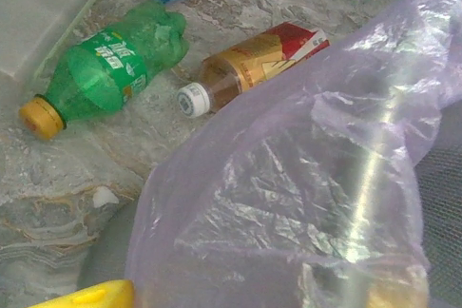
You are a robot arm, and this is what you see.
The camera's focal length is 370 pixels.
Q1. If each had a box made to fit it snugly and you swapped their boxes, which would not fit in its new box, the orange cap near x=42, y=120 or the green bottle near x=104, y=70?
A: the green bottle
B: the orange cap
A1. A: the green bottle

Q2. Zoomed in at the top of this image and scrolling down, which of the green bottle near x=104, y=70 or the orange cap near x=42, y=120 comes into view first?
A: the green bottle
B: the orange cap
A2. A: the green bottle

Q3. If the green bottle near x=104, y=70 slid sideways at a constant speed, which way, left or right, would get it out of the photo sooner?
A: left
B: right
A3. A: left

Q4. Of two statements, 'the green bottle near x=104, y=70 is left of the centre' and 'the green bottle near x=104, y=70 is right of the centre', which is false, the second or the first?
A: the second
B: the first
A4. A: the second

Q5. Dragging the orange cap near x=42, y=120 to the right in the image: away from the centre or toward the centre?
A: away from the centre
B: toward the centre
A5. B: toward the centre

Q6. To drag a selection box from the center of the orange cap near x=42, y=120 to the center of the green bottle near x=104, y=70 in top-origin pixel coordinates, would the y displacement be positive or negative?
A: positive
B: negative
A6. B: negative

